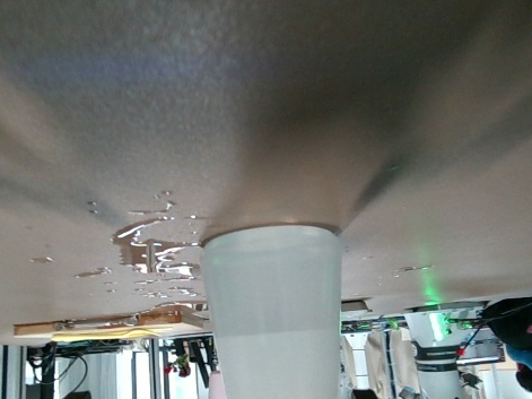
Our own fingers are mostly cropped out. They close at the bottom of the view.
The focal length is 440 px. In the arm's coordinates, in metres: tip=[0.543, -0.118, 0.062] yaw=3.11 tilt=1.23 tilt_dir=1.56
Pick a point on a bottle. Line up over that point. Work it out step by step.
Bottle: pixel (273, 348)
Going straight down, the gripper lands at: (214, 221)
Error right in the image: about 0.021 m
Error up in the image: about -0.018 m
Image right, in the arm's axes = (cos(yaw), sin(yaw)) = (cos(3.11), sin(3.11)) = (-1.000, 0.032)
Image up, in the arm's axes = (-sin(yaw), cos(yaw)) = (-0.032, -1.000)
Move = error right * image right + error up * image up = 0.021 * (-1.000, 0.032) + (-0.018) * (-0.032, -1.000) = (-0.020, 0.019) m
New position = tip + move = (0.543, -0.118) + (-0.020, 0.019) = (0.523, -0.099) m
Length of the move = sqrt((-0.020)^2 + 0.019^2) = 0.028 m
Already lined up (within 0.02 m)? 0.028 >= 0.02, so no
